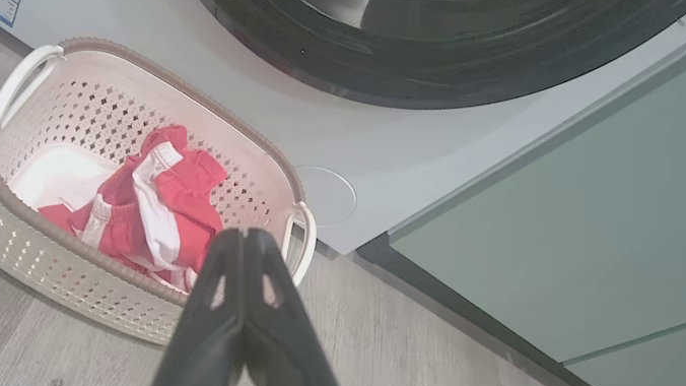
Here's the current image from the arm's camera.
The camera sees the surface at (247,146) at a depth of 57 cm.
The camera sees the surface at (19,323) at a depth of 43 cm.
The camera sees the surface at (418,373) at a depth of 80 cm.
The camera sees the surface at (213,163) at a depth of 58 cm.
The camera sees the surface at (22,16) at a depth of 53 cm.
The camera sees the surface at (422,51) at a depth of 49 cm.
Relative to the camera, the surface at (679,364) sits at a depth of 89 cm.
